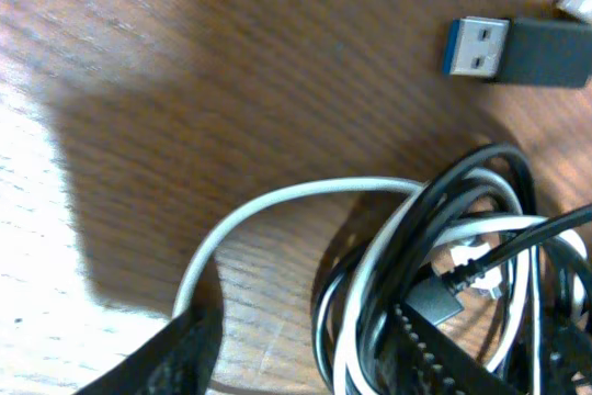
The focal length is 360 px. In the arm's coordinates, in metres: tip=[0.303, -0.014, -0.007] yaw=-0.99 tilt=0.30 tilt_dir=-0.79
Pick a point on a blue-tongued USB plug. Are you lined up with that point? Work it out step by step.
Blue-tongued USB plug: at (514, 49)
Going straight down, the gripper lands at: (286, 304)
Error right in the picture ≈ 0.054 m
Error up in the picture ≈ 0.069 m
Picture right, in the arm's axes = (cos(yaw), sin(yaw)) = (cos(-0.99), sin(-0.99)) = (0.549, -0.836)
Picture up, in the arm's axes = (-sin(yaw), cos(yaw)) = (0.836, 0.549)
Move = error right × picture right + error up × picture up = 0.054 × (0.549, -0.836) + 0.069 × (0.836, 0.549) = (0.087, -0.007) m
New position = tip + move = (0.303, -0.014) + (0.087, -0.007) = (0.390, -0.021) m
Distance to move = √(0.087² + (-0.007)²) = 0.087 m
Lined up (within 0.02 m)? 0.087 ≥ 0.02, so no
